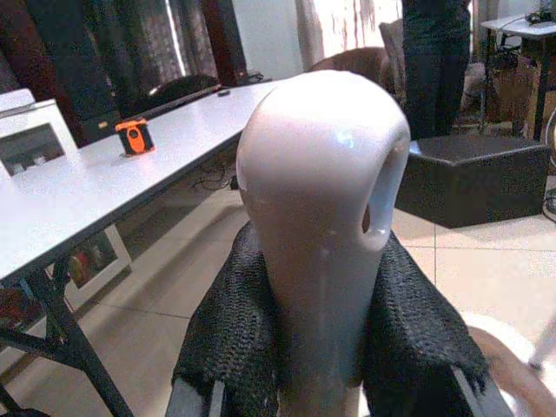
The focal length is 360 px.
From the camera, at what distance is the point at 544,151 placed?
1.212 meters

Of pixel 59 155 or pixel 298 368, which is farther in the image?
pixel 59 155

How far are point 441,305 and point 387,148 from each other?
3.1 centimetres

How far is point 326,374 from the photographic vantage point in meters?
0.069

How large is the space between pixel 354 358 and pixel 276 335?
0.017 metres

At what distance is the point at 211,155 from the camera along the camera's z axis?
30.87 inches

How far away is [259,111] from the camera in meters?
0.066

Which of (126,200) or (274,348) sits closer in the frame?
(274,348)

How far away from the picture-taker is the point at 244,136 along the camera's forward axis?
0.066 metres

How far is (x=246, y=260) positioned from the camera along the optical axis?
0.068 metres

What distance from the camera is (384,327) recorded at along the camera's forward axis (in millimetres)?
66

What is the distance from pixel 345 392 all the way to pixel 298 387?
10mm

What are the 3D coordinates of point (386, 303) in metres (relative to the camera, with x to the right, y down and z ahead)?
(0.020, 0.018, 0.066)

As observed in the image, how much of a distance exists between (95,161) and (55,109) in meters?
0.575

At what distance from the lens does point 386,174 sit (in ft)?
0.210

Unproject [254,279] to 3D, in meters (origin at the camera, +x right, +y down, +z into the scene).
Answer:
(-0.005, 0.013, 0.065)

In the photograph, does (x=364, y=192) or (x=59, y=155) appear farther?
(x=59, y=155)

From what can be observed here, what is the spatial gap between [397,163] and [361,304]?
2.6 centimetres

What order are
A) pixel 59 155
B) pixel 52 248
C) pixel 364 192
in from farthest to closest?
pixel 59 155, pixel 52 248, pixel 364 192

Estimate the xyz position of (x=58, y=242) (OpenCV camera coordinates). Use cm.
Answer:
(-30.5, 4.8, 49.0)

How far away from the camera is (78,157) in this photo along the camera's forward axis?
1.017m

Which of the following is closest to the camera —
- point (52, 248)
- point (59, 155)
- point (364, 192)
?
point (364, 192)

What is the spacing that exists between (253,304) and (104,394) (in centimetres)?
73.3
